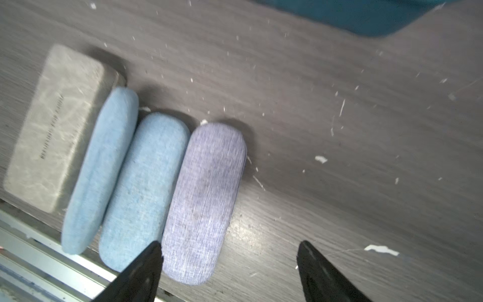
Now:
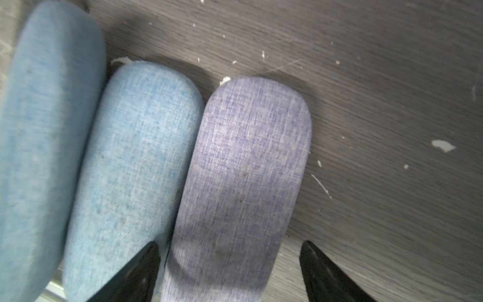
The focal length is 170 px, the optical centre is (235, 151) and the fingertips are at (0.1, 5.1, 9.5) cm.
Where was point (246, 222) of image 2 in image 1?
[210, 198]
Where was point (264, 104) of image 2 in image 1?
[219, 136]
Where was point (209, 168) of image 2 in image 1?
[191, 168]
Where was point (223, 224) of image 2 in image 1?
[198, 198]
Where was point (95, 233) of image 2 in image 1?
[125, 205]
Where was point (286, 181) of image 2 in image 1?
[231, 175]
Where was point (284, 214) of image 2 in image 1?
[231, 194]
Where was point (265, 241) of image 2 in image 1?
[221, 209]
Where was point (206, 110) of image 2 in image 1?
[190, 138]
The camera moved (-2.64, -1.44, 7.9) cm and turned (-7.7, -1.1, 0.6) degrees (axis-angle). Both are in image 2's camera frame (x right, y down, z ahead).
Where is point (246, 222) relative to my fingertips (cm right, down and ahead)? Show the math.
Match in image 1: (210, 198)
Lens distortion: small
Without the rotation = (210, 198) rotated by (7.7, 1.1, -0.6) degrees = (214, 174)
Parallax in y = 174 - 222 = -48 px
Pixels from centre = 174 - 151 = 23 px
Depth = (focal length * move down - pixels from centre * move ahead) / parallax = (170 * (-1.44) - 23 * 7.9) / (-48) = (-244.8 - 181.7) / (-48) = -426.5 / (-48) = 8.9 cm
Right of the camera ~ 0.6 cm
Down from the camera ~ 3.5 cm
Offset = (right, down, depth) - fingertips = (0.6, 3.5, 8.9) - (0.1, 5.1, 9.5) = (0.5, -1.6, -0.6) cm
Between the fingers? maybe
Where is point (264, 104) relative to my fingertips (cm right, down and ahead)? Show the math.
Match in image 1: (219, 136)
Lens distortion: small
Without the rotation = (219, 136) rotated by (7.7, 1.1, -0.6) degrees = (222, 113)
Parallax in x = 222 - 264 = -42 px
Pixels from centre = 222 - 235 = -13 px
Depth = (focal length * move right - pixels from centre * move ahead) / parallax = (170 * (-2.64) - (-13) * 7.9) / (-42) = (-448.8 - (-102.7)) / (-42) = -346.1 / (-42) = 8.2 cm
Right of the camera = (x - centre x) * depth / focal length = (264 - 235) * 8.2 / 170 = 1.4 cm
Down from the camera = (y - centre y) * depth / focal length = (104 - 151) * 8.2 / 170 = -2.3 cm
Offset = (right, down, depth) - fingertips = (1.4, -2.3, 8.2) - (0.1, 5.1, 9.5) = (1.3, -7.4, -1.3) cm
Between the fingers? no
